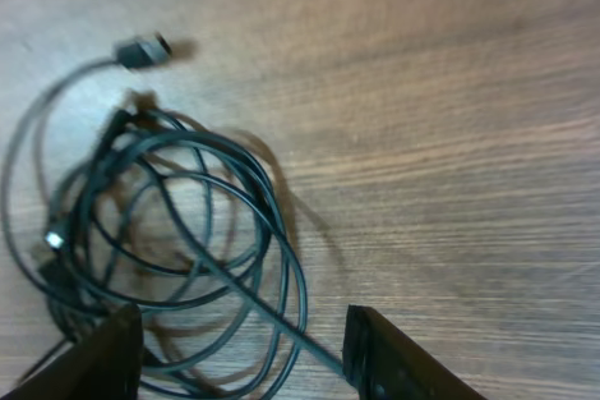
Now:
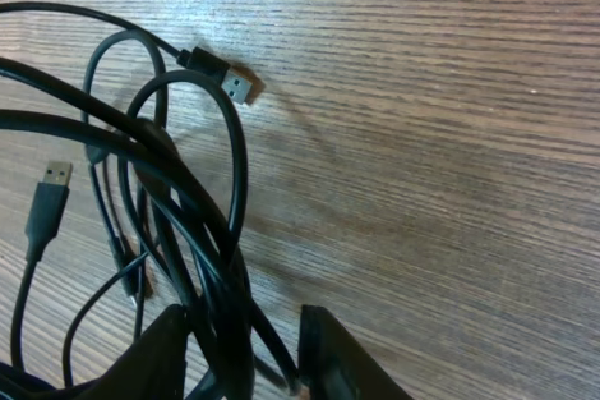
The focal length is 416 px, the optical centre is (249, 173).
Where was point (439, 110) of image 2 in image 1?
[300, 170]
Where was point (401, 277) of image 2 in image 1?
[321, 310]
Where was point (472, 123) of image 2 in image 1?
[325, 172]
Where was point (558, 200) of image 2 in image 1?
[402, 209]
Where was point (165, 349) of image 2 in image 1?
on the gripper
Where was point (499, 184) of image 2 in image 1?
[360, 211]
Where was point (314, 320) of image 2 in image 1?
on the gripper
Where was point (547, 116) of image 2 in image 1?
[370, 153]
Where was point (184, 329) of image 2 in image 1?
on the gripper
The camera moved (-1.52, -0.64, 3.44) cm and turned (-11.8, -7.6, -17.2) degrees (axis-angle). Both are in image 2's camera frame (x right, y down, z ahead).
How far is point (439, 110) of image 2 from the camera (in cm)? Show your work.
Match in image 1: (300, 170)
Lens distortion: small
Without the rotation = (300, 170) rotated by (11.8, 7.6, 17.2) degrees = (370, 108)
Parallax in x = 370 - 439 = -69 px
Pixels from centre = 370 - 249 = 121 px
Depth = (focal length · move right - pixels from centre · move ahead) / parallax = (416 · (-1.52) - 121 · 3.44) / (-69) = (-632.32 - 416.24) / (-69) = -1048.56 / (-69) = 15.2 cm
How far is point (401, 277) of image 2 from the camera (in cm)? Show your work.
Match in image 1: (321, 310)
Lens distortion: small
Without the rotation = (321, 310) rotated by (11.8, 7.6, 17.2) degrees = (343, 246)
Parallax in x = 343 - 401 = -58 px
Pixels from centre = 343 - 249 = 94 px
Depth = (focal length · move right - pixels from centre · move ahead) / parallax = (416 · (-1.52) - 94 · 3.44) / (-58) = (-632.32 - 323.36) / (-58) = -955.68 / (-58) = 16.5 cm
